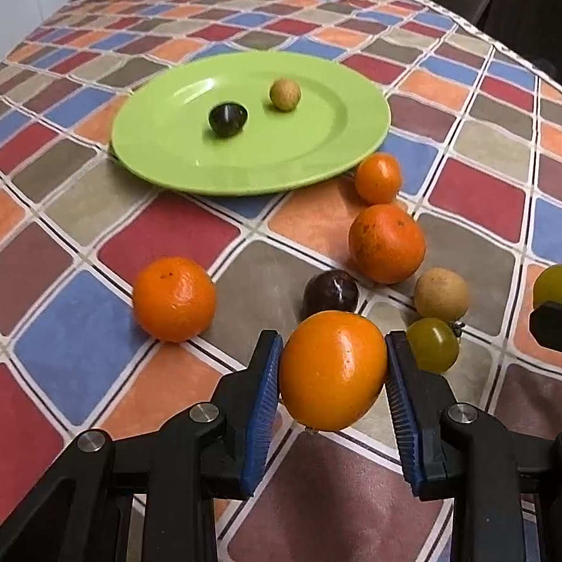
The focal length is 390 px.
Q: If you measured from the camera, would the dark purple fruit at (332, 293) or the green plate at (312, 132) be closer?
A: The dark purple fruit.
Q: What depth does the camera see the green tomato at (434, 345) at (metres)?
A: 0.156 m.
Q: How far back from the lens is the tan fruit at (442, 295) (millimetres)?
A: 175 mm.
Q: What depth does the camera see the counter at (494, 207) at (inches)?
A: 10.0 in.
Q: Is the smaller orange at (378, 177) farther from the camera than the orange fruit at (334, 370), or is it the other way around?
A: The smaller orange.
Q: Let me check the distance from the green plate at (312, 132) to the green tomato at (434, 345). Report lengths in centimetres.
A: 19.0 cm.
